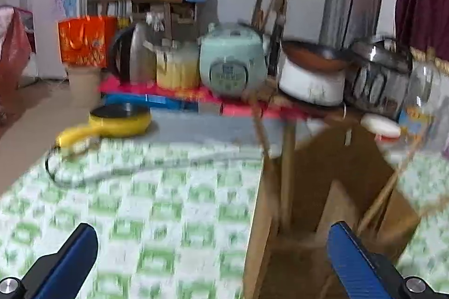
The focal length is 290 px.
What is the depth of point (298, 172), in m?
0.245
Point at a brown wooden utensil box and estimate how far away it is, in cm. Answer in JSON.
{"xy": [288, 270], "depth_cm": 21.8}
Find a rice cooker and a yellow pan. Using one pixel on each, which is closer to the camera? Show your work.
Rice cooker: at (231, 51), depth: about 80.9 cm
Yellow pan: at (114, 119), depth: about 62.3 cm
Depths: 62.3 < 80.9
Answer: yellow pan
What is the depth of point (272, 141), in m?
0.660
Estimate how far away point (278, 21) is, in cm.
208.7
